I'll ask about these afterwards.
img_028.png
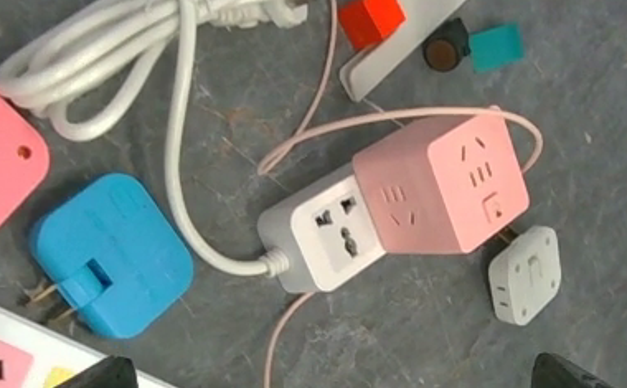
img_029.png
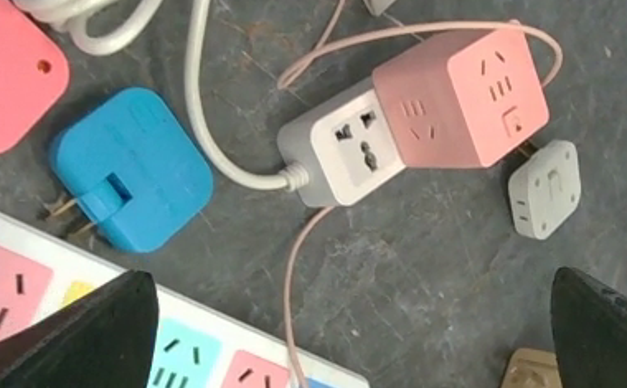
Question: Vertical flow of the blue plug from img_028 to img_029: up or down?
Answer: up

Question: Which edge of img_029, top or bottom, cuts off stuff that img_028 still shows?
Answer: top

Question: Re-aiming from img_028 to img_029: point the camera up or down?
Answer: down

